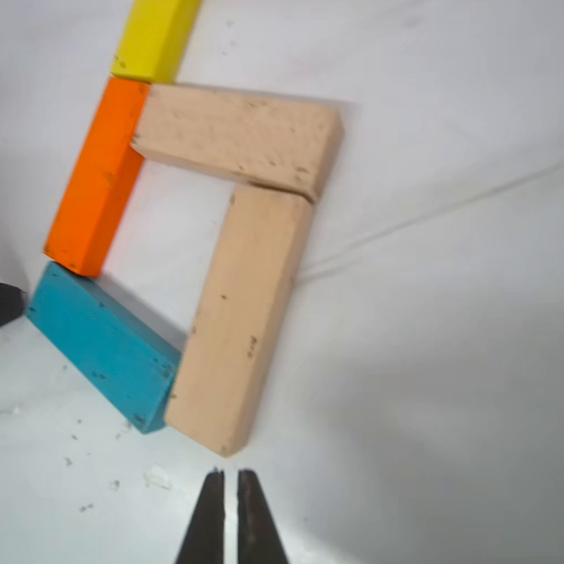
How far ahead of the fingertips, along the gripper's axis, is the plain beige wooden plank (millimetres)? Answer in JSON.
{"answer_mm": 56}
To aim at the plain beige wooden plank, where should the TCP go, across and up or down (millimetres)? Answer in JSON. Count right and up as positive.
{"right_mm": 5, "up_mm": 18}
